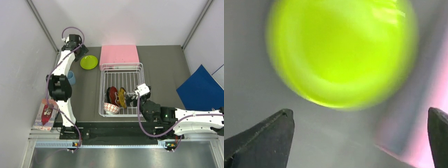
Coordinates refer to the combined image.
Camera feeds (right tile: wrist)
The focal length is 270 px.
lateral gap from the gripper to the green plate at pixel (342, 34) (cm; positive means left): 1.9
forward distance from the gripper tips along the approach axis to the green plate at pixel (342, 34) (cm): 14.3
